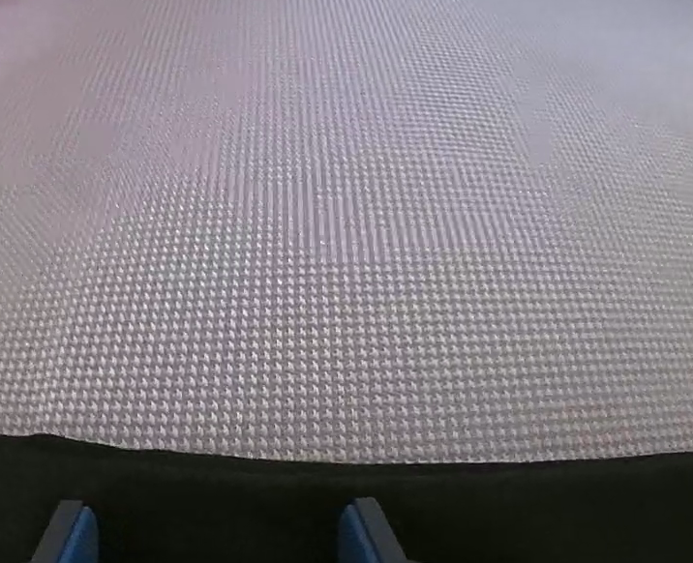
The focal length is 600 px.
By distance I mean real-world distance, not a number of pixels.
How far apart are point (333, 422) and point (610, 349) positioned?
83 mm

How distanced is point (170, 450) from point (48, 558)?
0.166ft

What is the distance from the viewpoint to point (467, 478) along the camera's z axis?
0.419ft

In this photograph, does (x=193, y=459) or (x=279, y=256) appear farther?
(x=279, y=256)

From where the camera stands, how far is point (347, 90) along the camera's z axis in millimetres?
229

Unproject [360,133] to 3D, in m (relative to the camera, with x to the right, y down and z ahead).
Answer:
(0.006, -0.053, 0.212)

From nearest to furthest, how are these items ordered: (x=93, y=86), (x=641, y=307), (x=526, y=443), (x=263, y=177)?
(x=526, y=443) < (x=641, y=307) < (x=263, y=177) < (x=93, y=86)

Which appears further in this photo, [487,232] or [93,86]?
[93,86]

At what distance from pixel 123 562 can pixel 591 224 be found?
0.17 metres

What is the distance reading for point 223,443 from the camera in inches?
5.30

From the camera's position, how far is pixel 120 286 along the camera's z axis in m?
0.16

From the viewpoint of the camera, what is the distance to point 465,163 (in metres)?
0.20

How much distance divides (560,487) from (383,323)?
0.06m

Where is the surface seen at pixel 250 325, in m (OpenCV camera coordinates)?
(-0.025, 0.012, 0.156)

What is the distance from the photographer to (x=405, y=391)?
0.15m

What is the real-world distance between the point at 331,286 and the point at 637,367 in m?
0.09

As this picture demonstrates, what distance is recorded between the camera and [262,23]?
26.5 centimetres

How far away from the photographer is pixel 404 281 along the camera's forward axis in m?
0.17

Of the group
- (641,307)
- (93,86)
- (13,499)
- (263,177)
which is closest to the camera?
(13,499)

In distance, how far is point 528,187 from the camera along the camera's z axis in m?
0.20

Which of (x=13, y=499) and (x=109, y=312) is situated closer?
(x=13, y=499)

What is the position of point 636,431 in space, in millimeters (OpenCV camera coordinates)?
(79, 36, 143)

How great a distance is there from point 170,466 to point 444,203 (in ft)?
0.39
